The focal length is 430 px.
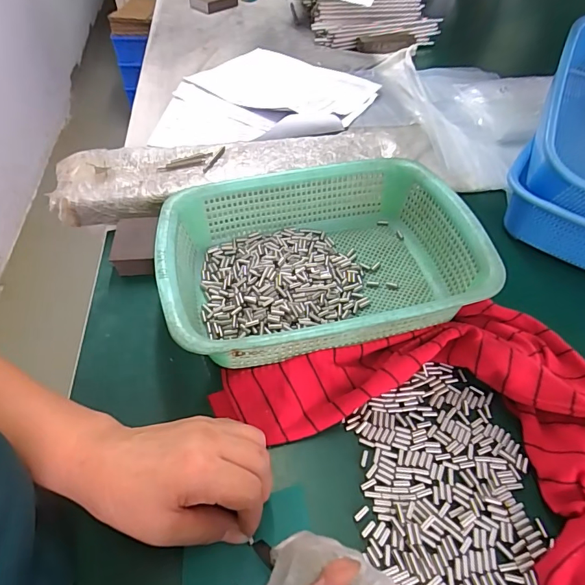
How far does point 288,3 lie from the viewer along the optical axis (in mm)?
1036

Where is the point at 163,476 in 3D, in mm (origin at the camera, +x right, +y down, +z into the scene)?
(-80, 114, 265)

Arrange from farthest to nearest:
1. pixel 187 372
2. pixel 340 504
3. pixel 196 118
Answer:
pixel 196 118
pixel 187 372
pixel 340 504

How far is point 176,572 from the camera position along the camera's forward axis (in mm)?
309

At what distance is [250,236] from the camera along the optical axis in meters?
0.499

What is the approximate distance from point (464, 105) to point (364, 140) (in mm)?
244

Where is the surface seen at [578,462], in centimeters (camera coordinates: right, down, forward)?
(21.3, 12.7, 31.8)

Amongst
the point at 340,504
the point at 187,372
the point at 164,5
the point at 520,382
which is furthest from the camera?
the point at 164,5

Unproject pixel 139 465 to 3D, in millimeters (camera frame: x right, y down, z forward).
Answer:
(-98, 110, 272)

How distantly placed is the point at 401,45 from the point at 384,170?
564 mm

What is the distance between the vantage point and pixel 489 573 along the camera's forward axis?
295 mm

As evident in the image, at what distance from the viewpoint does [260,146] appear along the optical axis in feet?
1.896

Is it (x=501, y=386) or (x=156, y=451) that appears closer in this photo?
(x=156, y=451)

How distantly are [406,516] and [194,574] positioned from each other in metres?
0.156

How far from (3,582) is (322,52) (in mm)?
981

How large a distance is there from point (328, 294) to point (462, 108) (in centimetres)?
48.1

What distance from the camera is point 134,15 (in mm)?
1671

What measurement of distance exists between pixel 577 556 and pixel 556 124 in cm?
42.8

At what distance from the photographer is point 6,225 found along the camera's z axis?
1356mm

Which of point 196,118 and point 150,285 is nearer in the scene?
point 150,285

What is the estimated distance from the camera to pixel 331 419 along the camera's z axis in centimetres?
35.8

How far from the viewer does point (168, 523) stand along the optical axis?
26.9 cm

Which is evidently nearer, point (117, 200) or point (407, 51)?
point (117, 200)
